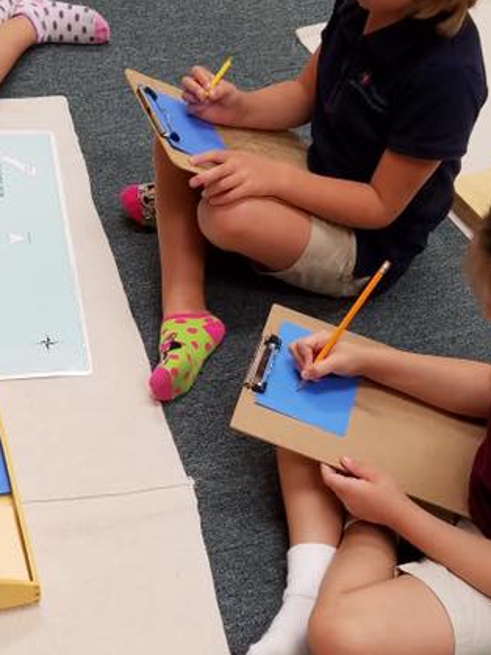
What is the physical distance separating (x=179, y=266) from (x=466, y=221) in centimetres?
46

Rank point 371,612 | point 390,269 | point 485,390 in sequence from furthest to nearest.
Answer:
point 390,269
point 485,390
point 371,612

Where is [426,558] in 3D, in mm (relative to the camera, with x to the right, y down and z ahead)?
(182, 234, 1184)

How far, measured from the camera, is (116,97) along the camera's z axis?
1794mm

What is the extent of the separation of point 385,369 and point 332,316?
0.25m

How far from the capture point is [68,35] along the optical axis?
1.86 m

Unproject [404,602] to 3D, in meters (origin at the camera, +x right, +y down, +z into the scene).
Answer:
(0.15, 0.26, 1.08)

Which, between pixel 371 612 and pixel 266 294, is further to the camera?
pixel 266 294

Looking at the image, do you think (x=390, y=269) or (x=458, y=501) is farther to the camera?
(x=390, y=269)

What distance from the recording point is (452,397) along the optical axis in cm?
127

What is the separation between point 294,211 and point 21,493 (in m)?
0.46

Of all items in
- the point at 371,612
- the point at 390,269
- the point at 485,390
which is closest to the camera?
the point at 371,612

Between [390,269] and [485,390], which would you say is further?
[390,269]

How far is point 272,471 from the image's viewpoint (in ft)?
4.32

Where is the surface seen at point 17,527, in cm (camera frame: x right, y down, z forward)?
(-23, 20, 116)

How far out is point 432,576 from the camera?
1106 mm

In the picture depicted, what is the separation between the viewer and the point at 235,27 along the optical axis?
1981 mm

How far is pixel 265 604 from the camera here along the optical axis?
3.88ft

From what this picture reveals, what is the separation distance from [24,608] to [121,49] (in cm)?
105

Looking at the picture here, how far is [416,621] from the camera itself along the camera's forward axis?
1068 mm

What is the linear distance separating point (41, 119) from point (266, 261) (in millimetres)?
488

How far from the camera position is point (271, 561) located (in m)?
1.22

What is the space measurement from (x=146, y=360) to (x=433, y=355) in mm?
349
